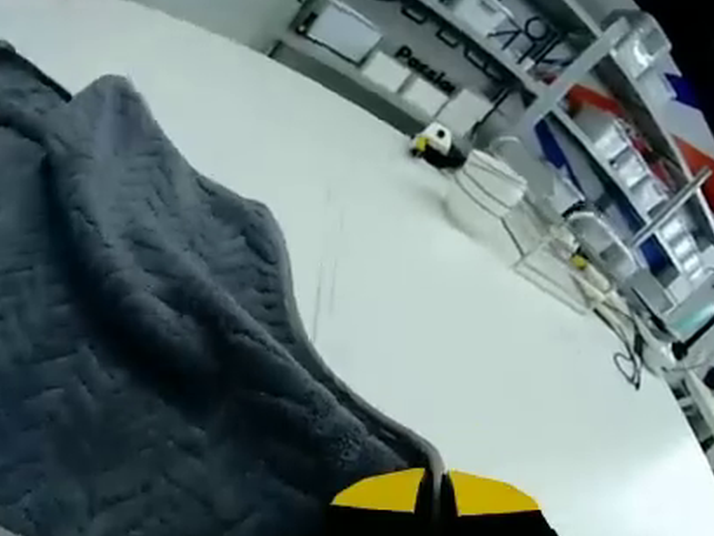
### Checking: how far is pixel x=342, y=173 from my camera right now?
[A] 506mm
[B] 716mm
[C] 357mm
A

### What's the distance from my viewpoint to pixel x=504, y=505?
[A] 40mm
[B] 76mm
B

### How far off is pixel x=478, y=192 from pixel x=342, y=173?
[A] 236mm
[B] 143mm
A

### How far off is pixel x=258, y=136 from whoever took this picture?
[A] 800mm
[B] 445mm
B

